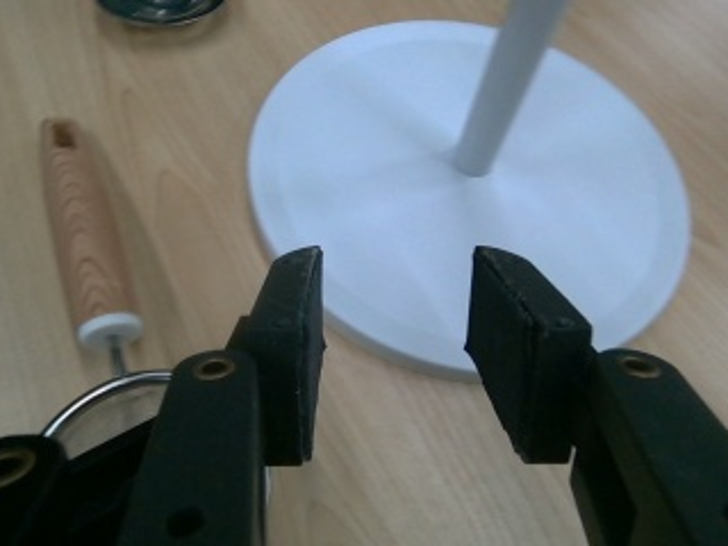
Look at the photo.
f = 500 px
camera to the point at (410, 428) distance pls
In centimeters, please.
Estimated at 18.2 centimeters.
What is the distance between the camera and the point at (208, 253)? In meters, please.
Its depth is about 0.209 meters.
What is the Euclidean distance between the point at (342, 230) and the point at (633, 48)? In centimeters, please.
About 23.6 centimeters.
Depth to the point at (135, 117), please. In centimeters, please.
Around 24.3 centimeters.
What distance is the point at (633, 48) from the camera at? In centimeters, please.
Depth: 30.5 centimeters.
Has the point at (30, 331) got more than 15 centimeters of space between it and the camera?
Yes
